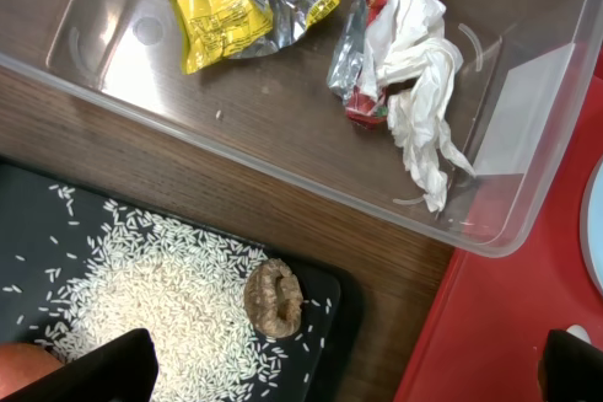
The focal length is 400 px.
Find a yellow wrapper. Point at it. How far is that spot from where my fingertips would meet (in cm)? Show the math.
Where the fingertips would meet: at (347, 350), depth ≈ 9.5 cm
Yellow wrapper: at (224, 21), depth ≈ 25.1 cm
Forward = object depth − fingertip depth = 25.1 − 9.5 = 15.6 cm
Right of the fingertips ≈ -8.0 cm
Down from the fingertips ≈ -15.3 cm
Total distance = √(forward² + right² + down²) = √(15.6² + (-8.0)² + (-15.3)²) = 23.3 cm
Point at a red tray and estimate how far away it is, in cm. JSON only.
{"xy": [516, 295], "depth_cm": 30.8}
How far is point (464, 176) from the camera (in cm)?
28.5
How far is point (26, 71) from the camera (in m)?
0.255
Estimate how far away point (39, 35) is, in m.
0.259
